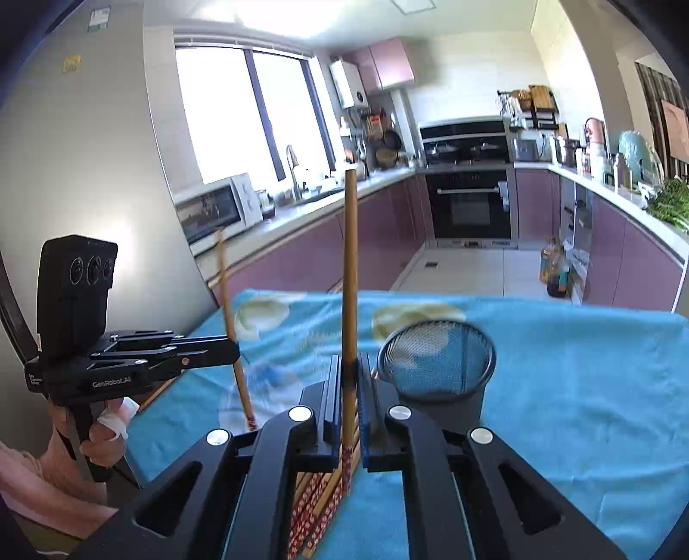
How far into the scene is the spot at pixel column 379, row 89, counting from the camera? 208.1 centimeters.
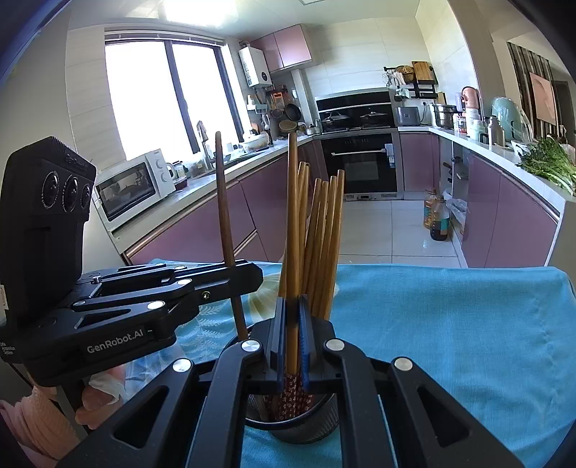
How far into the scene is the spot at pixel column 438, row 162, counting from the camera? 164.1 centimeters.
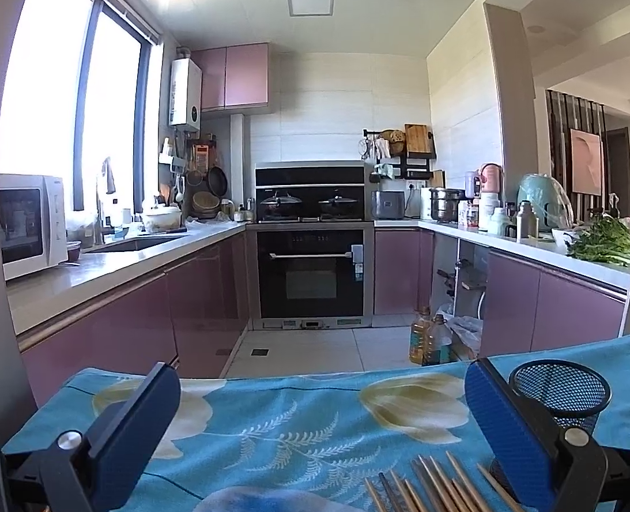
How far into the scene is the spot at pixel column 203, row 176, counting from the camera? 277.6 centimeters.
